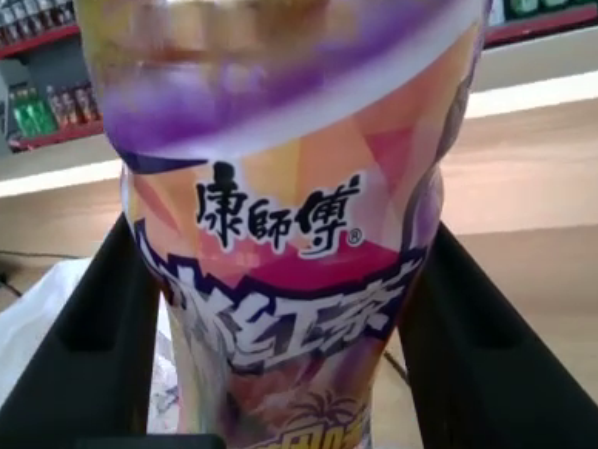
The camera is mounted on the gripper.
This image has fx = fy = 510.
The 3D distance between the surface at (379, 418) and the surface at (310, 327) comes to 30.1 cm.
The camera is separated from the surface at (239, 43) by 5.9 cm.
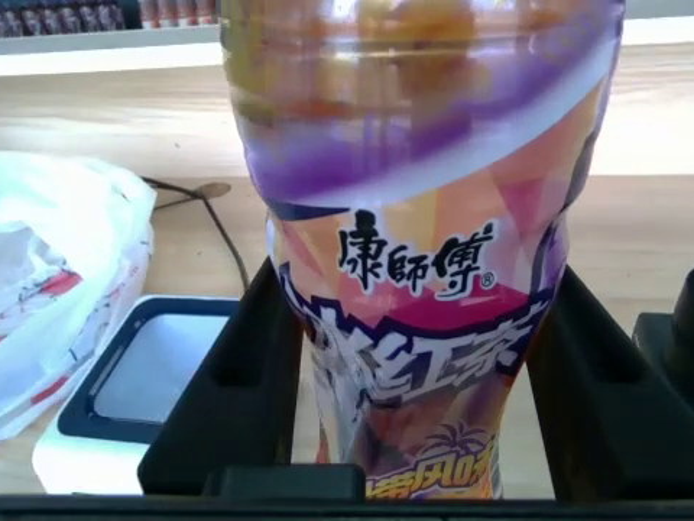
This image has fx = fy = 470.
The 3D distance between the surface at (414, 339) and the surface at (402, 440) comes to 3.0 cm.
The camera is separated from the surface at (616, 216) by 44.0 cm.
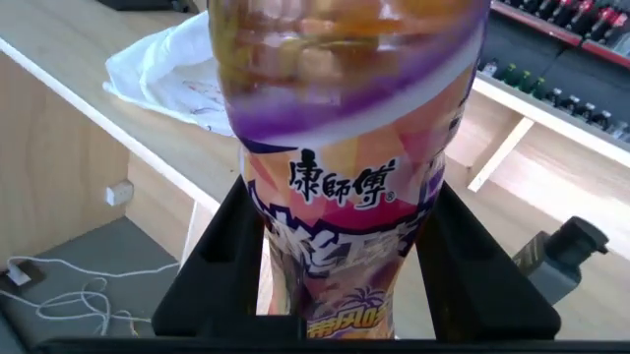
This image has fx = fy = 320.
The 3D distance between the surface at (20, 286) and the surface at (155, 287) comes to 42.0 cm.
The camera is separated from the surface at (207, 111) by 47.3 cm.
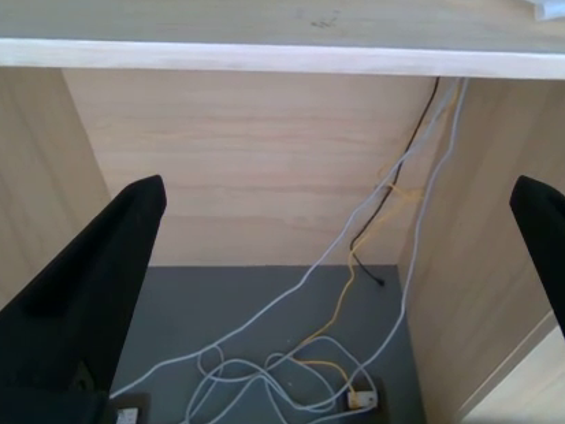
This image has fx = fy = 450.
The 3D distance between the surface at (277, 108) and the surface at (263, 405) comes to 67.3 cm.
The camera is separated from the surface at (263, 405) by 107.6 cm.
